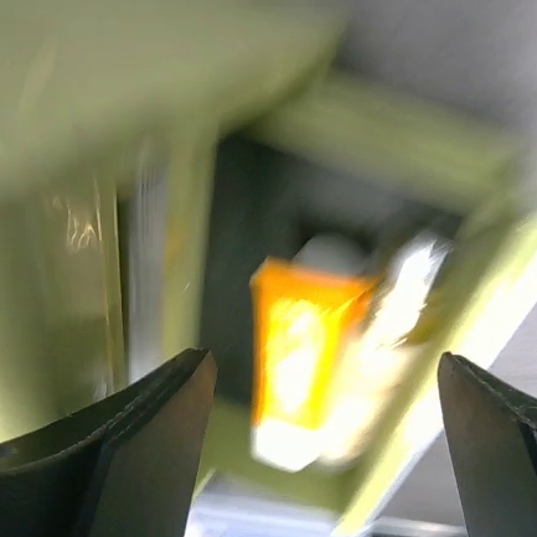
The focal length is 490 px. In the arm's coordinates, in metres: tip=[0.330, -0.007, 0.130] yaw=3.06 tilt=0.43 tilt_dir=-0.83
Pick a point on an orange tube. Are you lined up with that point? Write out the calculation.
Orange tube: pixel (295, 357)
Going straight down, the gripper lands at: (385, 242)
Gap right in the image ≈ -0.035 m
Gap up in the image ≈ -0.056 m
Image right, in the arm's axes = (cos(yaw), sin(yaw)) = (cos(3.06), sin(3.06)) = (-0.997, 0.082)
Image up, in the arm's axes = (-sin(yaw), cos(yaw)) = (-0.082, -0.997)
Move = gap right · image right + gap up · image up = -0.035 · (-0.997, 0.082) + (-0.056) · (-0.082, -0.997) = (0.039, 0.053) m
Target = tip + move = (0.330, -0.007) + (0.039, 0.053) = (0.369, 0.046) m
Length of the move = √(0.039² + 0.053²) = 0.066 m
Lined up (within 0.02 m)? 0.066 ≥ 0.02, so no
